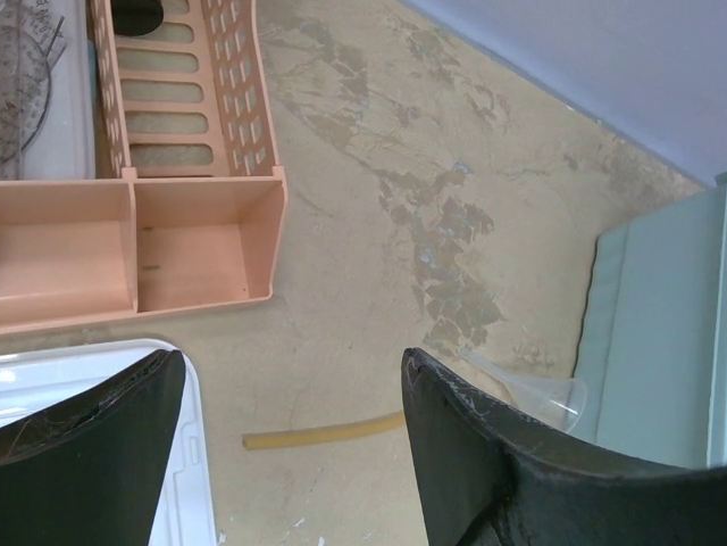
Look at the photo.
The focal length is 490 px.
1. quick one: does the tan rubber tube at pixel 286,438 move right or left to get to the translucent plastic funnel at pixel 548,398?
Right
2. Will the fingertips go beyond the tan rubber tube at pixel 286,438 if the gripper is pushed forward 10 centimetres?
Yes
3. Moving 33 centimetres along the pointing direction, do the gripper's fingertips overshoot the translucent plastic funnel at pixel 548,398?
Yes
